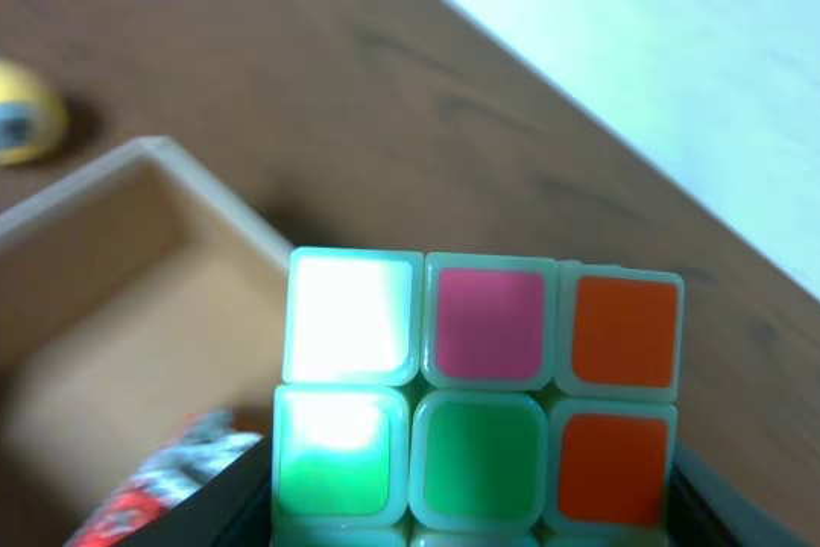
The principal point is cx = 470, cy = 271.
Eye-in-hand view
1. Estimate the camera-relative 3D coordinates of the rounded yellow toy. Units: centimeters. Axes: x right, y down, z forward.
-24.7, -8.8, 27.3
